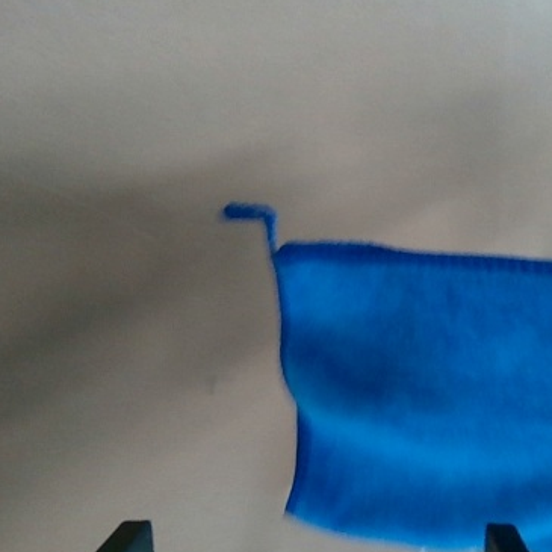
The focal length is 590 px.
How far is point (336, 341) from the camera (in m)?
0.220
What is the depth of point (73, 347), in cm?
43.4
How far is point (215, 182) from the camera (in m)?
0.496
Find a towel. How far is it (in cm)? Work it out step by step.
Pixel: (471, 400)
Edges: (433, 547), (476, 256)
Size in pixels = sqrt((476 - 433)^2 + (547 - 256)^2) = 294 px
Physical size ≈ 11.1 cm
Depth = focal length * physical size / size in pixels = 590 * 11.1 / 294 = 22.3 cm
